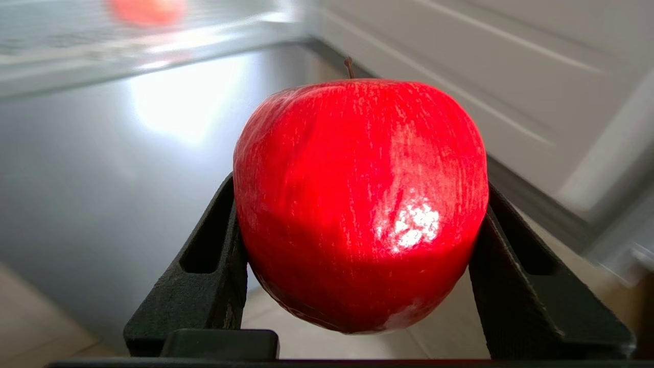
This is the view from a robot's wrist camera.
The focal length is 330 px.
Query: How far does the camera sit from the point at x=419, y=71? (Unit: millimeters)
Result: 368 millimeters
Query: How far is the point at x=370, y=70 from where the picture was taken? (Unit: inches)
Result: 16.2 inches
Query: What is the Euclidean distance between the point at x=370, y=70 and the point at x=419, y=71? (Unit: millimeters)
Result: 69 millimeters
